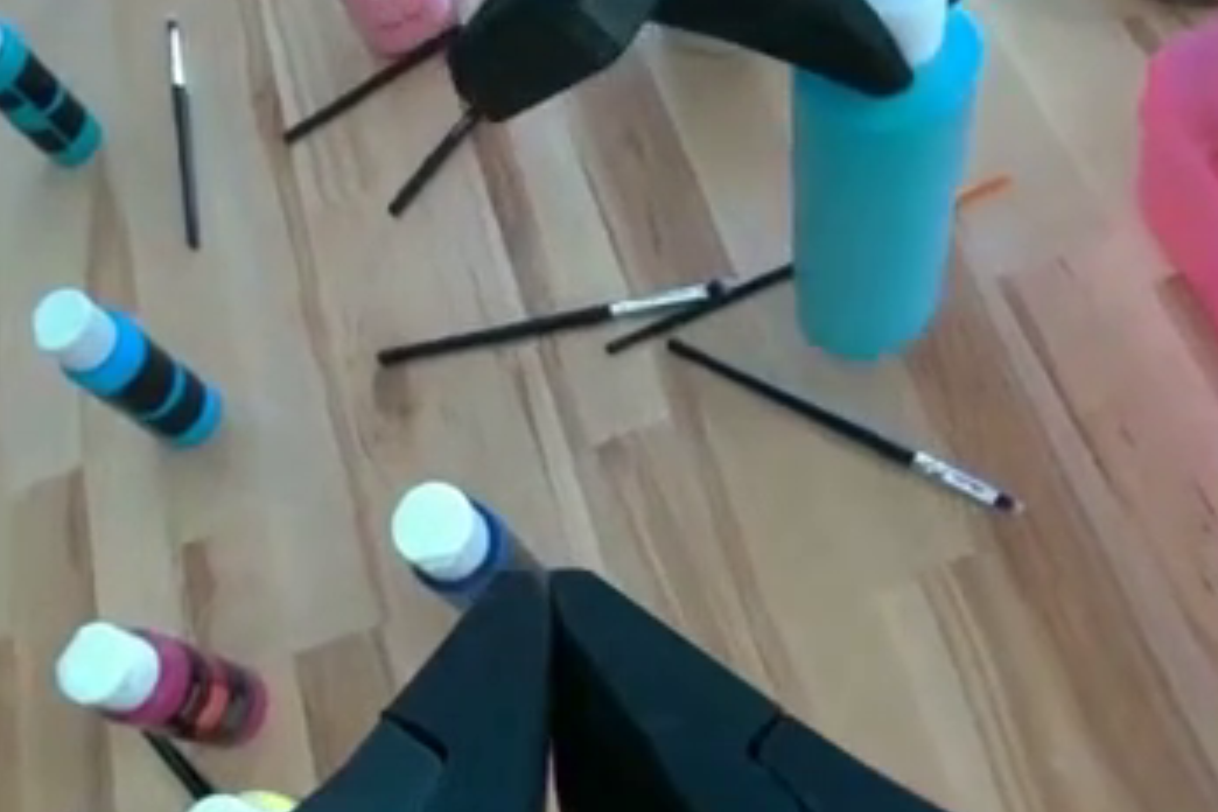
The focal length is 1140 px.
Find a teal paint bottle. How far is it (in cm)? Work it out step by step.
Pixel: (876, 152)
Edges: (793, 134), (962, 162)
Size in pixels = sqrt((962 - 793)^2 + (162 - 134)^2) = 171 px
True size: about 4.7 cm
Distance from the camera = focal length * true size / size in pixels = 1140 * 4.7 / 171 = 31.3 cm
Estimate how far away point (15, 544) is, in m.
0.532
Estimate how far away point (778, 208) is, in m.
0.474
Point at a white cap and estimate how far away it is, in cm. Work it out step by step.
Pixel: (442, 537)
Edges: (411, 561), (471, 501)
Size in pixels = sqrt((471 - 411)^2 + (561 - 501)^2) = 85 px
True size: about 2.7 cm
Distance from the camera = focal length * true size / size in pixels = 1140 * 2.7 / 85 = 36.2 cm
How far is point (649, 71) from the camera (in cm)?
52.0
